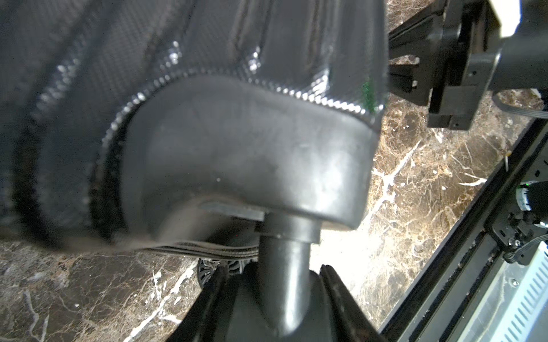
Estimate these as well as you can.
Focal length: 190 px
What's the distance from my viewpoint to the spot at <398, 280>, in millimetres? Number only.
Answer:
266
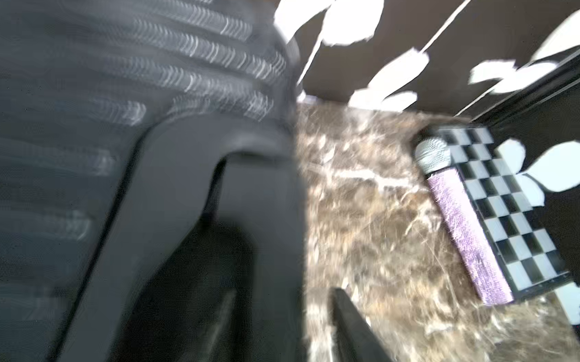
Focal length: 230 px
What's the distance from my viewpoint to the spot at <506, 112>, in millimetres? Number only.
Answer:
494
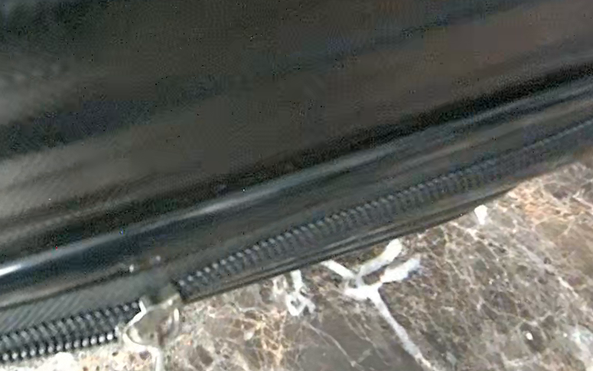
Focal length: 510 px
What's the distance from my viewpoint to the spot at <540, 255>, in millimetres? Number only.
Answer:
251
